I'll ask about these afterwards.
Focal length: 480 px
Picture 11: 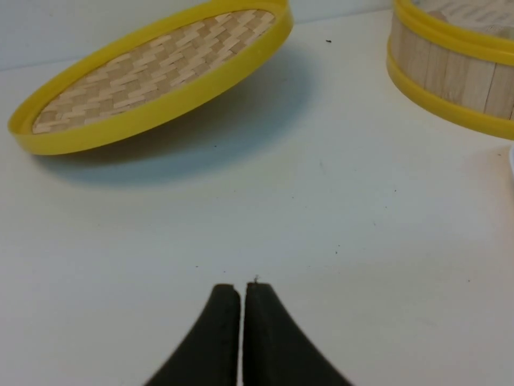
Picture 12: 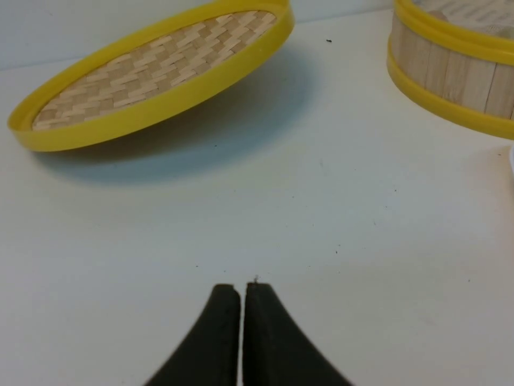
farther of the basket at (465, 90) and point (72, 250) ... the basket at (465, 90)
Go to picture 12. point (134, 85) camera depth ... 0.428 m
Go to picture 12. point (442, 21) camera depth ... 0.364 m
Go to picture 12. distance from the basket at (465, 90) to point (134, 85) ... 0.270 m
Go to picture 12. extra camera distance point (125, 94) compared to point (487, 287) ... 0.140 m
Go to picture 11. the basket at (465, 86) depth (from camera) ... 0.365 m
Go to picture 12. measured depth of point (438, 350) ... 0.242 m
